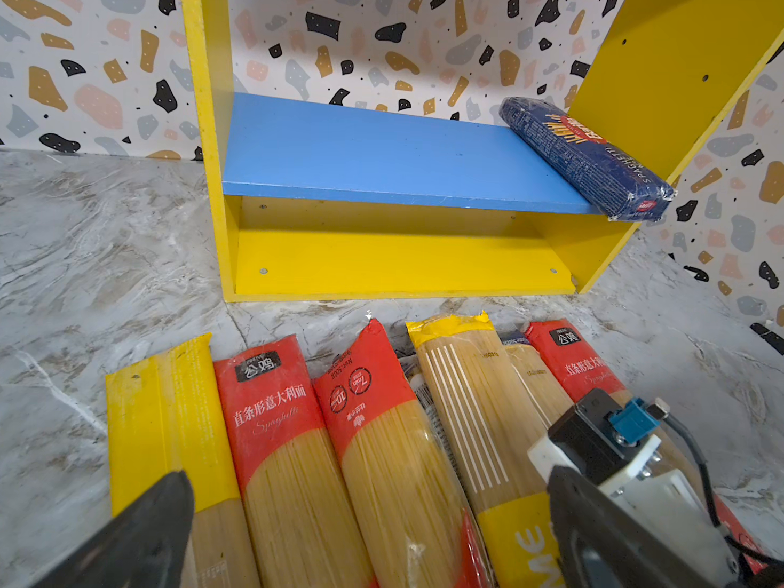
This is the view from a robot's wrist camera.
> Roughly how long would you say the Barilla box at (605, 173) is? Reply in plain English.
Tip to tip, the Barilla box at (605, 173) measures about 270 millimetres.
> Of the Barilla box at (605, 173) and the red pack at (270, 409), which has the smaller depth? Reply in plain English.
Comparing the Barilla box at (605, 173) with the red pack at (270, 409), the nearer to the camera is the red pack.
